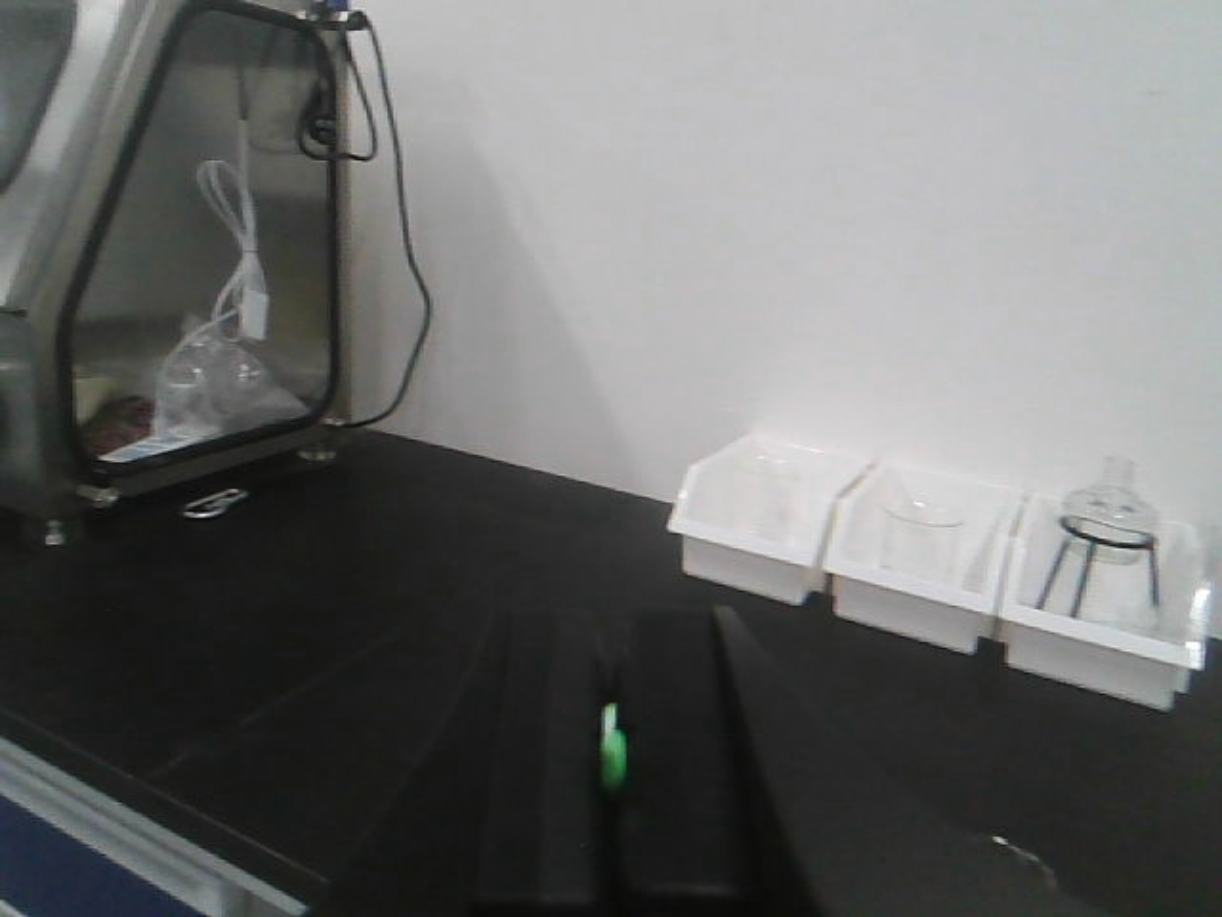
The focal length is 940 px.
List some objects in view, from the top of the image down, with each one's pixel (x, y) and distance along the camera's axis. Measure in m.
1. white cable: [224, 186]; 1.085 m
2. clear plastic bag: [210, 384]; 1.120 m
3. clear glass bottle: [1108, 509]; 0.853 m
4. white plastic bin: [755, 514]; 1.106 m
5. white plastic bin: [913, 553]; 0.930 m
6. white plastic bin: [1096, 648]; 0.820 m

